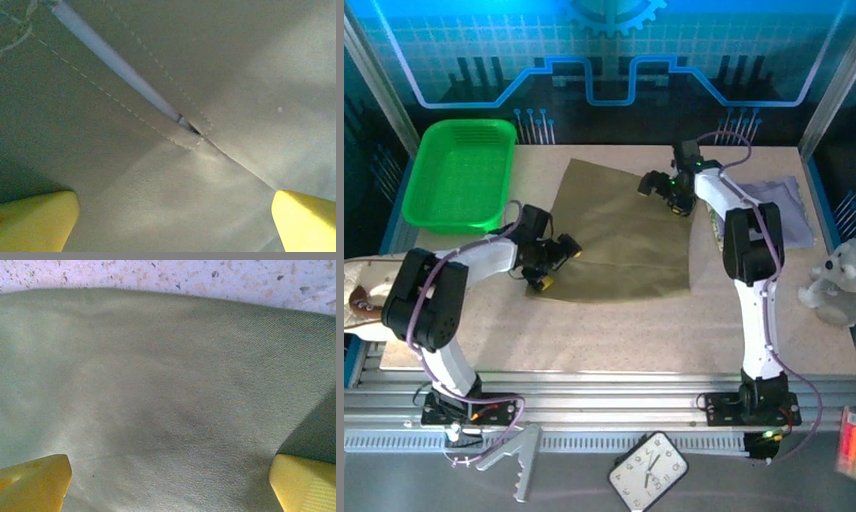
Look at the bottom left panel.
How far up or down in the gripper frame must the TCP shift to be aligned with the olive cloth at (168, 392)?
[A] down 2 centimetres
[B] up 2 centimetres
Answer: B
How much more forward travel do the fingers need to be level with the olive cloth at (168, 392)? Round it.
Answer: 3 centimetres.
